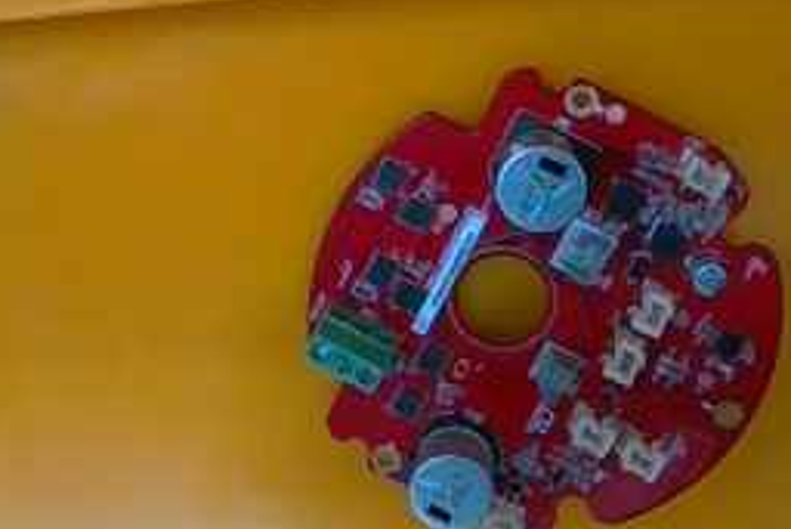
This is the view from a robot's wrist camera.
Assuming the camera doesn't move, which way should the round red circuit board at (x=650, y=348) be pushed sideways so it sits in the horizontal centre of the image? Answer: left
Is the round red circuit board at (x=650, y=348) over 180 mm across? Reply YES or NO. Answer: NO
